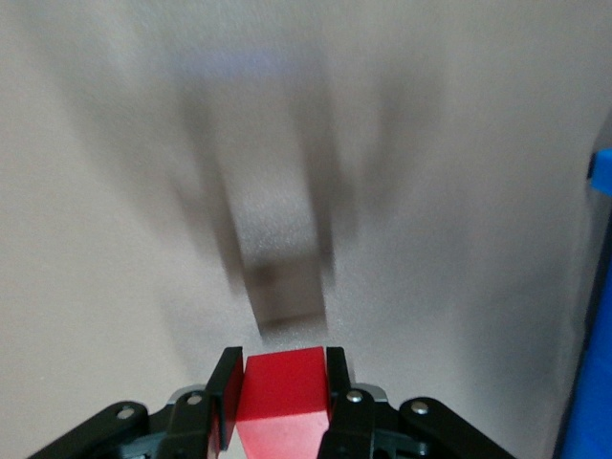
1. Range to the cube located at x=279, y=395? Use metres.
0.143m
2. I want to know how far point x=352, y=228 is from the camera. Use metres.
0.170m
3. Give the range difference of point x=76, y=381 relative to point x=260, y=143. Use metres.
0.050m
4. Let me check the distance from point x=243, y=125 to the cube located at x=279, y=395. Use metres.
0.106m
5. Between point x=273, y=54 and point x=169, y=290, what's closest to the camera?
point x=273, y=54
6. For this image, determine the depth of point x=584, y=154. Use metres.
0.163m
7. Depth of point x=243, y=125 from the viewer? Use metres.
0.146m
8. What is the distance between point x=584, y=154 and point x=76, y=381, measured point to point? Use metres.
0.277m
